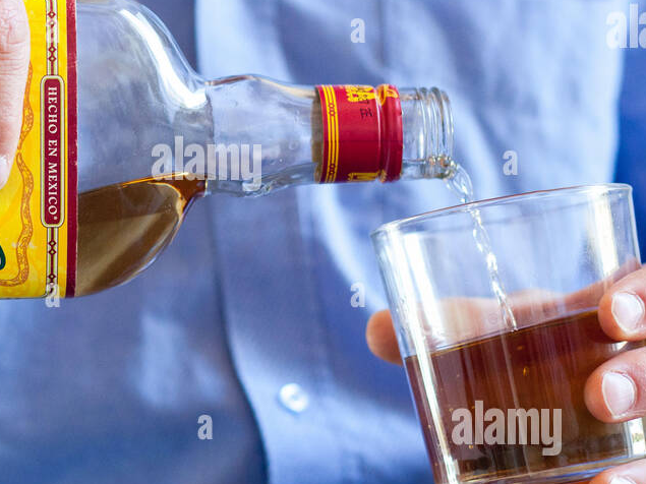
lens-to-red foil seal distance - 0.457m.
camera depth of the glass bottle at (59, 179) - 0.440m.
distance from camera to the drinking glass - 0.452m.
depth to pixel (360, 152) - 0.458m.
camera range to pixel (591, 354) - 0.459m.
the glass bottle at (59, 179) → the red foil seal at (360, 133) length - 0.098m.
